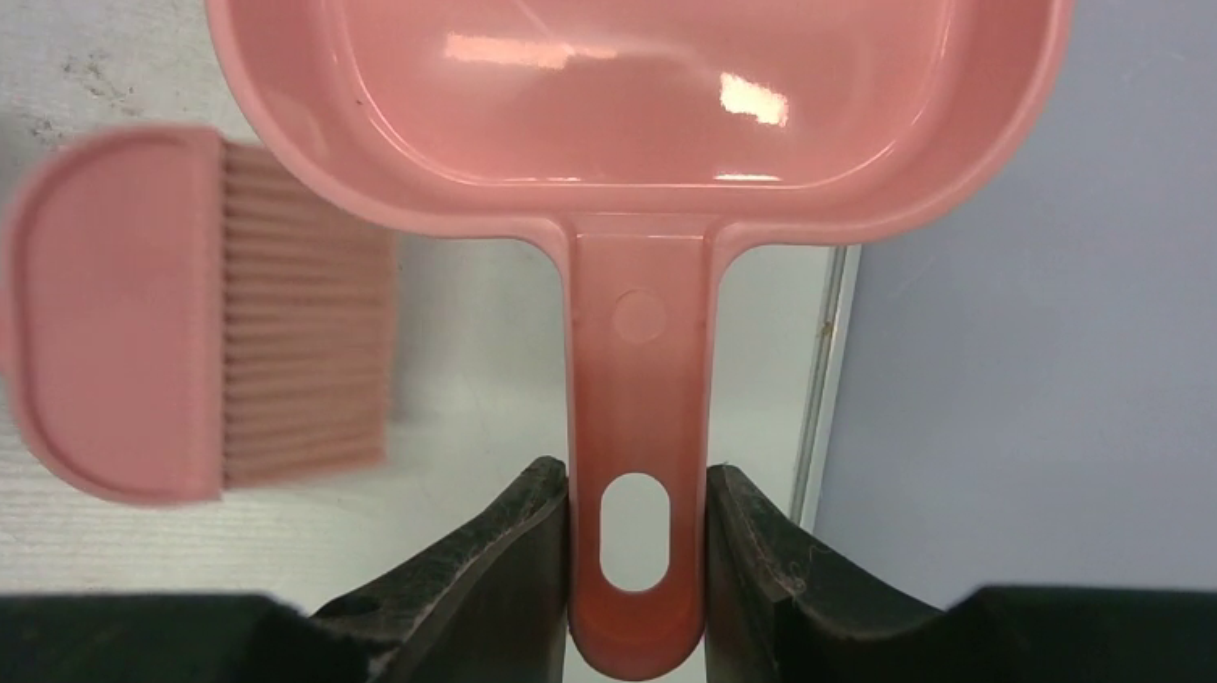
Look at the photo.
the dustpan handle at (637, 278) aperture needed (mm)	22
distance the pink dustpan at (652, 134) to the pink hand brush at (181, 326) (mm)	176
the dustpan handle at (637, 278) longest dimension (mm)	75
